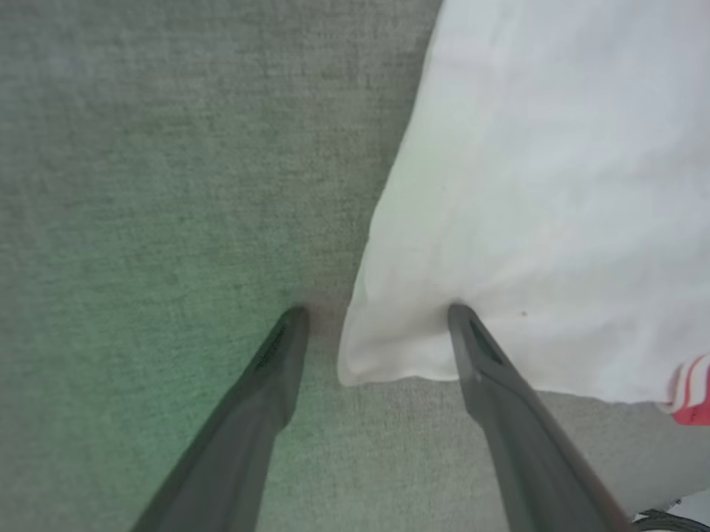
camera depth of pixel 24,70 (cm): 7
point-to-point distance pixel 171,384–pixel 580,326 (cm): 12
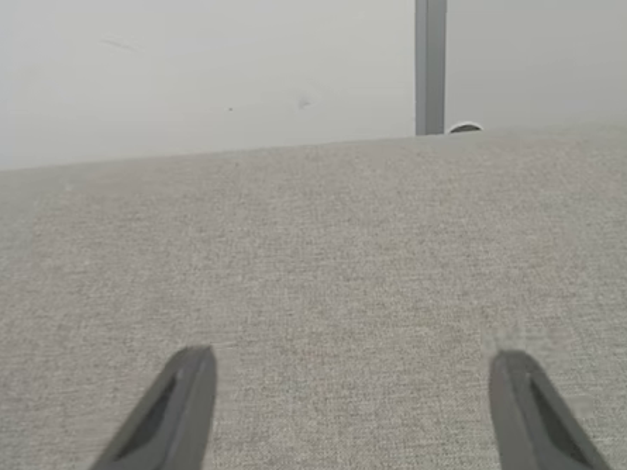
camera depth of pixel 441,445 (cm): 21
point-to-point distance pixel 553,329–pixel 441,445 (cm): 7
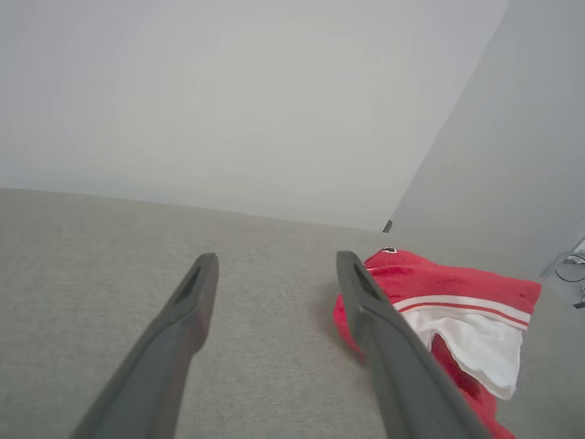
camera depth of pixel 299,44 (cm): 51
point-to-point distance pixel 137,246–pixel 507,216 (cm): 111
